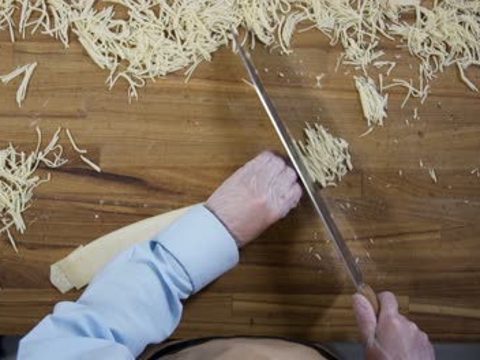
1. the depth at the large kitchen knife located at column 307, row 183? Use millimetres.
1099
2. The shirt cuff located at column 201, row 246 — depth? Use millimetres.
1086
3. In this image, is the point at column 321, row 285 over 2500 millimetres away from the camera?
no
4. What's the depth to the point at column 101, row 186? Use millimetres.
1139
5. How long would a straight line from the shirt cuff located at column 201, row 246 to the large kitchen knife located at column 307, row 183 be? Use millimetres.
150
